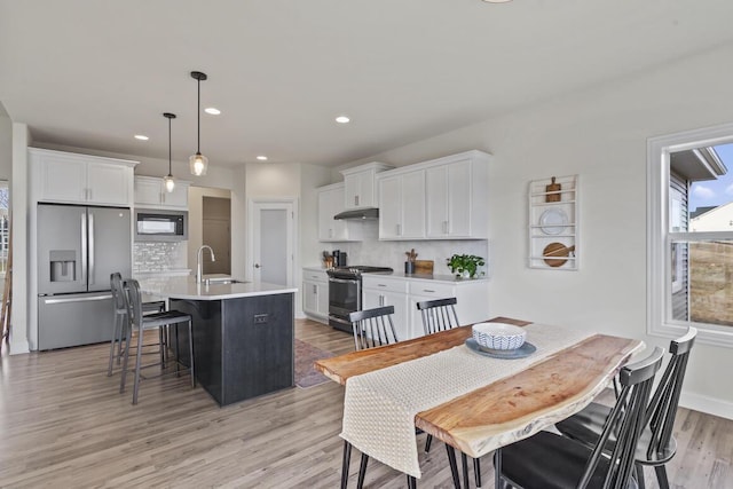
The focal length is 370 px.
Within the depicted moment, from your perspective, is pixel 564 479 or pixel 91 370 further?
pixel 91 370

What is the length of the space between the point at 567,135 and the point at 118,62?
384cm

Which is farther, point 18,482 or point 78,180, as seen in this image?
point 78,180

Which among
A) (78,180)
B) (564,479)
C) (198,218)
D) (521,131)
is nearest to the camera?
(564,479)

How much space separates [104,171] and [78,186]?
350 mm

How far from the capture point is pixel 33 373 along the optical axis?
11.7 feet

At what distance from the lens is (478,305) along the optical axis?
4.01 metres

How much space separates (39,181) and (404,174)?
4383mm

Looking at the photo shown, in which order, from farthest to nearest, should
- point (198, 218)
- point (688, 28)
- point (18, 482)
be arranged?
point (198, 218) → point (688, 28) → point (18, 482)

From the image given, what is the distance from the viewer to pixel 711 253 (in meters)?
2.84

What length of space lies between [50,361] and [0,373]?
1.37ft

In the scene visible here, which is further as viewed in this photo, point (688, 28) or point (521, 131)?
point (521, 131)

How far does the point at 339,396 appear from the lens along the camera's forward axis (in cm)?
308

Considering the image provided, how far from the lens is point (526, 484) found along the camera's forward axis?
1.32m

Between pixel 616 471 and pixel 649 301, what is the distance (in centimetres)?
227

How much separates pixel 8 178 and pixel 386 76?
5149mm

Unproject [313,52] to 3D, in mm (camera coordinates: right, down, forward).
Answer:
(-387, -1400, 2678)

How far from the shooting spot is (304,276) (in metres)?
6.29

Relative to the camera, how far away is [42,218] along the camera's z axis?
4.33m

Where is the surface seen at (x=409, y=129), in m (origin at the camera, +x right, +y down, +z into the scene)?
(0.53, -1.40, 4.51)

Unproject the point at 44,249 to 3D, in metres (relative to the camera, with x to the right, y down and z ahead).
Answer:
(-3.79, 0.05, 4.33)

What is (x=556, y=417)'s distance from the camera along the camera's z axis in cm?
120

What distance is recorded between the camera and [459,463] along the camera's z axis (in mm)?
2117
